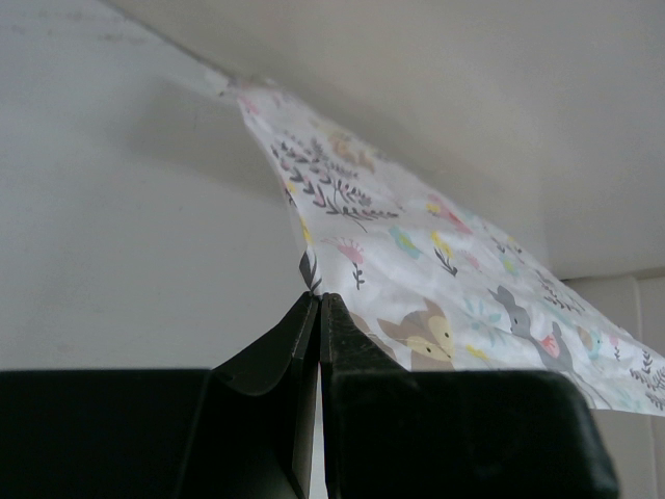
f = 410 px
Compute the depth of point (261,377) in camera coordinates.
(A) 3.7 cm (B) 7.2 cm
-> (B) 7.2 cm
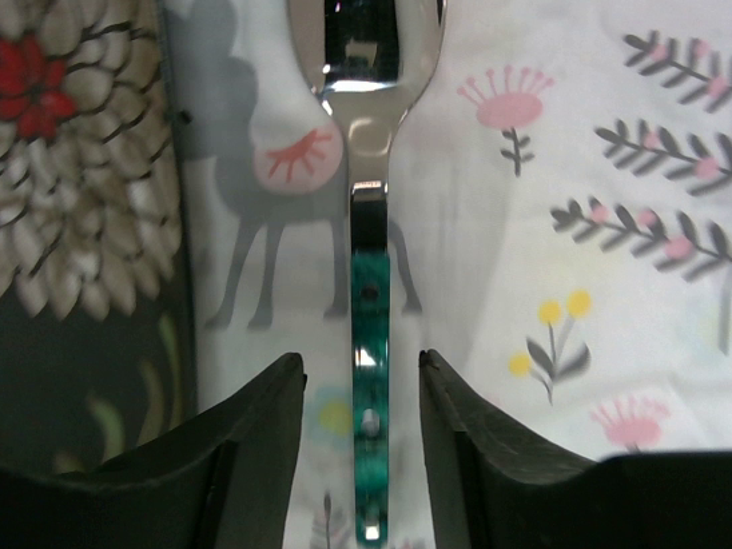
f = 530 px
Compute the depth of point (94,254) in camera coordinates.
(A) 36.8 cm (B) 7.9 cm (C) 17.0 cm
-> (C) 17.0 cm
